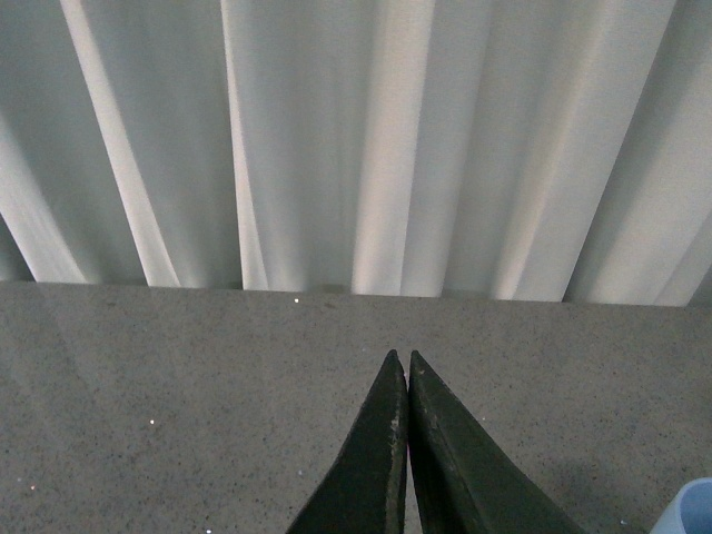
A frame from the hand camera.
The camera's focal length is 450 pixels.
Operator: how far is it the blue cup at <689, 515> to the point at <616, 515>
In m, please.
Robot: about 0.090 metres
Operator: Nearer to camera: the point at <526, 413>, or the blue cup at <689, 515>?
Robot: the blue cup at <689, 515>
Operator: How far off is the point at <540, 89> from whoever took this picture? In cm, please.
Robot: about 45.4 centimetres
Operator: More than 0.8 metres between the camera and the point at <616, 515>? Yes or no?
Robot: no
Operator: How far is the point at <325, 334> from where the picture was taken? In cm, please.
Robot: about 54.0 centimetres
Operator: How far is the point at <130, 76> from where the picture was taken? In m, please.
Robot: about 0.434 metres
